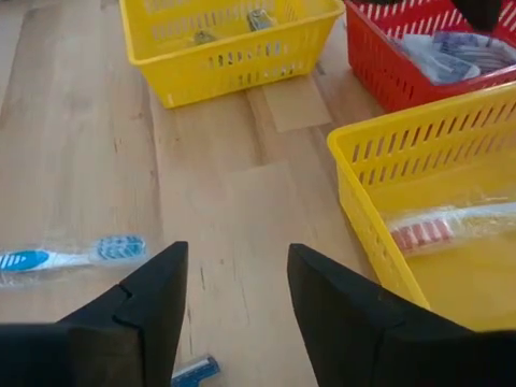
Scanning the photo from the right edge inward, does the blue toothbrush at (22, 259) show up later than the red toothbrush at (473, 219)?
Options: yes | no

yes

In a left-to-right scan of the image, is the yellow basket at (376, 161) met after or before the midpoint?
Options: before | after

after

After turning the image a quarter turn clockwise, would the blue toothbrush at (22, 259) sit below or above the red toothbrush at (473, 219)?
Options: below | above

above

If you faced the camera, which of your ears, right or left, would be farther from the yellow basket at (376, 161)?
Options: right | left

right

